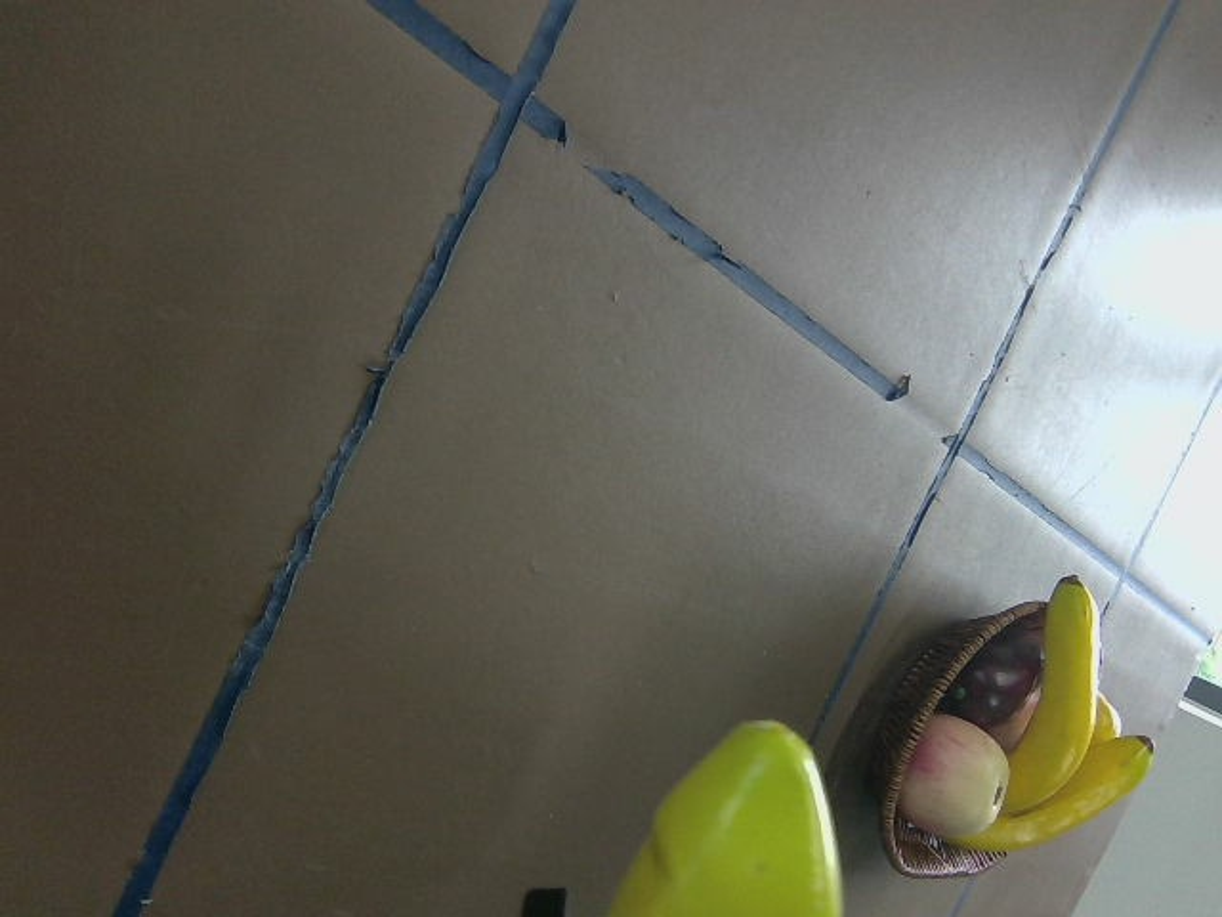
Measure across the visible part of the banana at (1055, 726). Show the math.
Real size ≈ 15.8 cm
Endpoints: (1035, 805), (1089, 592)
Apparent size = √((1089 − 1035)² + (805 − 592)²) = 220 px
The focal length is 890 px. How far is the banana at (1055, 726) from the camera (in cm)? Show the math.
Distance = focal length × real size ÷ apparent size = 890 × 15.8 ÷ 220 = 63.9 cm
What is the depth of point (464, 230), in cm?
32.6
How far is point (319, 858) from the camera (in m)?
0.375
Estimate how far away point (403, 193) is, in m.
0.308
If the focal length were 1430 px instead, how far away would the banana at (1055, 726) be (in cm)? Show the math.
Distance = focal length × real size ÷ apparent size = 1430 × 15.8 ÷ 220 = 102.7 cm
